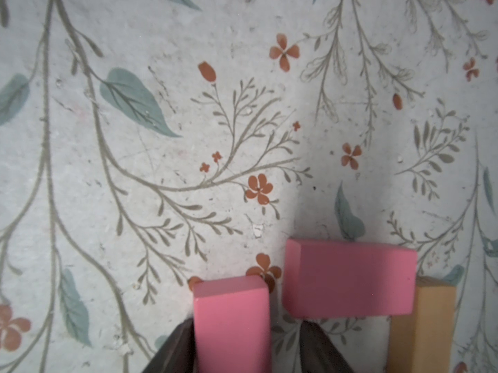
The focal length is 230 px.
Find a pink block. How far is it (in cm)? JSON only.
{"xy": [231, 302], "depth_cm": 8.3}
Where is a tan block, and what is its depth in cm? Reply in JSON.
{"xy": [422, 331], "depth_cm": 11.2}
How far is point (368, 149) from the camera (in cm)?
11.7
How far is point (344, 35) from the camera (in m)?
0.11
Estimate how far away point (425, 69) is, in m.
0.12
